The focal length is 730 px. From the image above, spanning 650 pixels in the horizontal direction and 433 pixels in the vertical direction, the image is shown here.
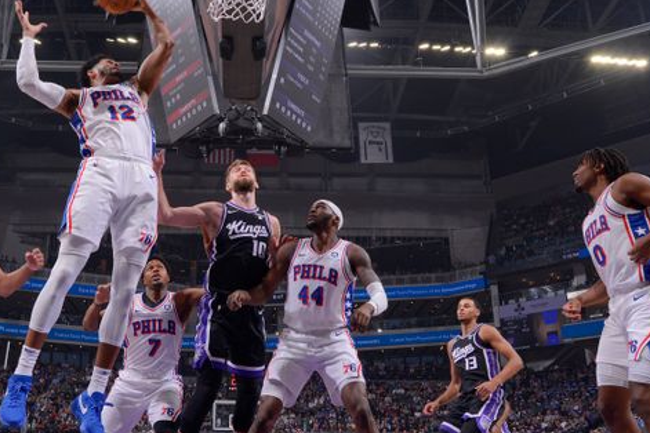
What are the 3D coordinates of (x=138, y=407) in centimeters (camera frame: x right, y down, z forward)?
(-147, 151, 570)

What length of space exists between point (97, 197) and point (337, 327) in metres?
1.84

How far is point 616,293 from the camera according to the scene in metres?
4.50

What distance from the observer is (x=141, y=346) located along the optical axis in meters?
5.93

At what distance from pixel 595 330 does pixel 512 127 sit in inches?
397

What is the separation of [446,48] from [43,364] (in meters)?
20.8

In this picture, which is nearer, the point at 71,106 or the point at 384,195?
the point at 71,106

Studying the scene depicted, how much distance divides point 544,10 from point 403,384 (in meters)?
16.1

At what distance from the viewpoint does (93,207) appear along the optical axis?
3938 mm

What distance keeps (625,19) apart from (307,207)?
14374 mm

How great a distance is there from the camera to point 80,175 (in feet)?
13.3

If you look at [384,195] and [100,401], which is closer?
[100,401]

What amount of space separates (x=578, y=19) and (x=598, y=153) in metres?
24.2

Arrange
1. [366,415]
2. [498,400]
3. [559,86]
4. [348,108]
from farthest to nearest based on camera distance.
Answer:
[559,86], [348,108], [498,400], [366,415]

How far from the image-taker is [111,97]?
170 inches

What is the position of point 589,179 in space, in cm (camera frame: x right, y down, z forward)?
(163, -23, 476)

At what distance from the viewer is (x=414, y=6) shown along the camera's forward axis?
82.4 ft

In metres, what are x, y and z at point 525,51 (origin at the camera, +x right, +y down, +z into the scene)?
(7.23, -6.02, 27.62)

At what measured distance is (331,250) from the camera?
506 cm

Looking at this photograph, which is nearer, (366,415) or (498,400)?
(366,415)

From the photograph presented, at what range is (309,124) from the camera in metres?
12.0

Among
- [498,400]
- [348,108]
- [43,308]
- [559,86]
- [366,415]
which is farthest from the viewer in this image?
[559,86]

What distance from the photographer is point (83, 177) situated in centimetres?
401
